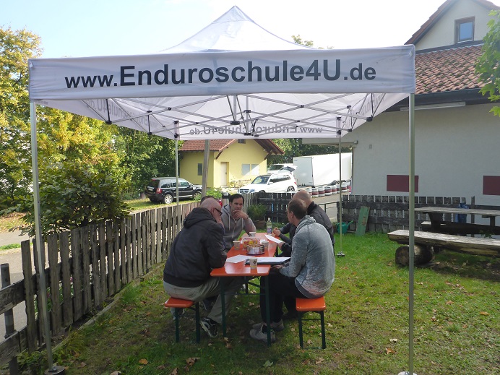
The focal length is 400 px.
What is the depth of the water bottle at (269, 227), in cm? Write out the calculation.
Opposite edges: (268, 217), (269, 234)
Real size ≈ 22.5 cm
Size in pixels = √((269 − 268)² + (234 − 217)²) = 17 px
Depth = focal length × real size ÷ size in pixels = 400 × 22.5 ÷ 17 = 529.4 cm
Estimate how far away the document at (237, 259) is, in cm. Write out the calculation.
Opposite edges: (225, 262), (249, 256)
Real size ≈ 23.8 cm
Size in pixels = √((249 − 225)² + (262 − 256)²) = 25 px
Depth = focal length × real size ÷ size in pixels = 400 × 23.8 ÷ 25 = 380.8 cm
